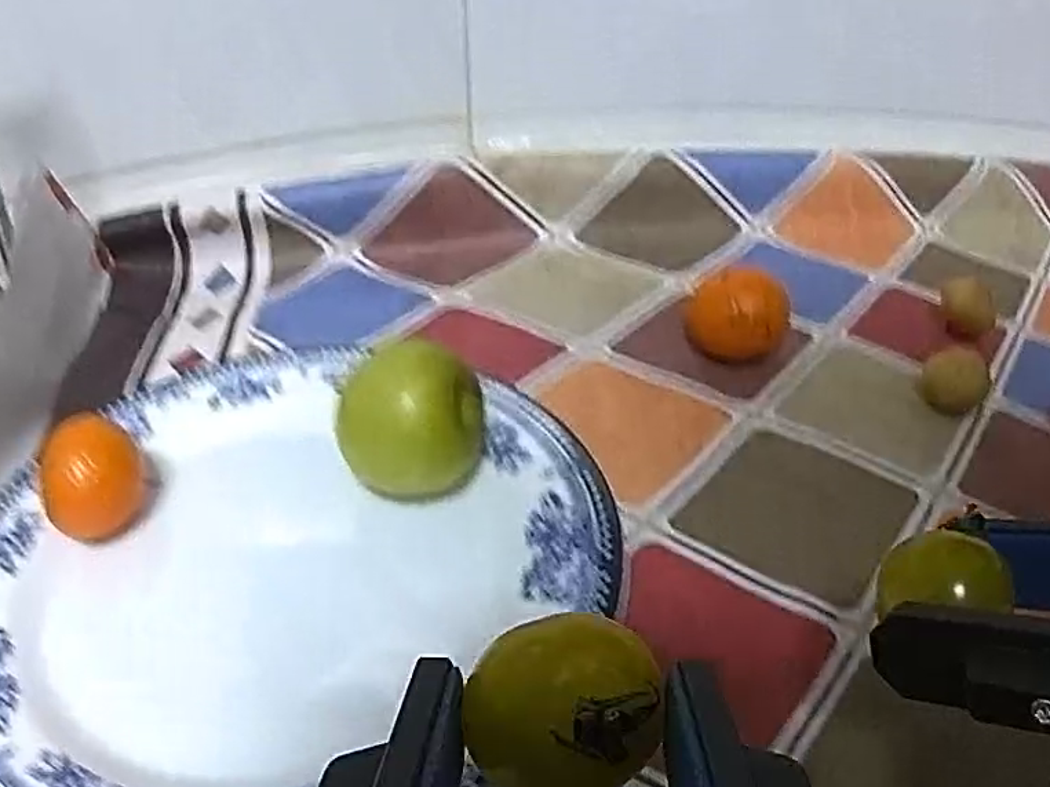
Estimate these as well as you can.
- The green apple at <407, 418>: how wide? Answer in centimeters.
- approx. 4.7 centimeters
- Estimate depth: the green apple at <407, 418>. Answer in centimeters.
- approx. 25.0 centimeters
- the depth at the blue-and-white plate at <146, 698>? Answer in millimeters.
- approx. 210 millimeters
